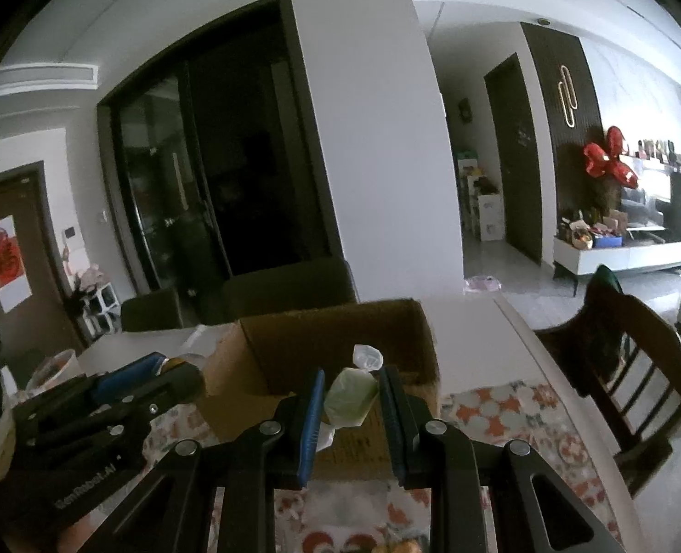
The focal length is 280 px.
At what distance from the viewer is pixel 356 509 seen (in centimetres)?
22.0

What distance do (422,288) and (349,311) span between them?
1.177 m

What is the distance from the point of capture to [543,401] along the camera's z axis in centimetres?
27.7

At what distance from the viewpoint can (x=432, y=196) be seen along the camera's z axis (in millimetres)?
1252

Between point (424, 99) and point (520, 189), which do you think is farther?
point (520, 189)

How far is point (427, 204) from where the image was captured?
126.9cm

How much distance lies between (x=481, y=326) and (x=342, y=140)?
3.469 feet

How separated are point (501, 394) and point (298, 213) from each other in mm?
1378

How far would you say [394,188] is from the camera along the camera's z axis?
4.137ft

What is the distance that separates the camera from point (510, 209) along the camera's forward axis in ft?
9.016

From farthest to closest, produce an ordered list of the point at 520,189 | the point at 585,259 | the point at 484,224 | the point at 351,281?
the point at 484,224 > the point at 520,189 > the point at 585,259 > the point at 351,281

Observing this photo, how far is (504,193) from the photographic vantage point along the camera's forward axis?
2824 mm

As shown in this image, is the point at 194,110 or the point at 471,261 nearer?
the point at 194,110

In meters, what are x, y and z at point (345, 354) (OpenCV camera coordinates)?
(0.006, 0.099, 0.351)

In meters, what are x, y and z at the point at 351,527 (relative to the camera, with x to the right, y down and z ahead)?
(0.008, 0.248, 0.200)

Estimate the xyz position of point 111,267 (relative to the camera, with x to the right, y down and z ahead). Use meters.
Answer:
(-1.734, -0.111, 1.632)

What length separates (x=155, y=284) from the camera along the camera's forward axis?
5.755 feet

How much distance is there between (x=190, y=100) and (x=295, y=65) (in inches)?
27.96

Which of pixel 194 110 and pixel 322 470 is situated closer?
pixel 322 470

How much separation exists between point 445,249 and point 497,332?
0.957m

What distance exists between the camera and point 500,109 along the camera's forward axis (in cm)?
236.6

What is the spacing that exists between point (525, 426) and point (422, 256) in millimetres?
1162

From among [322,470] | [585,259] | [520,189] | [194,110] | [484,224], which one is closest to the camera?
[322,470]
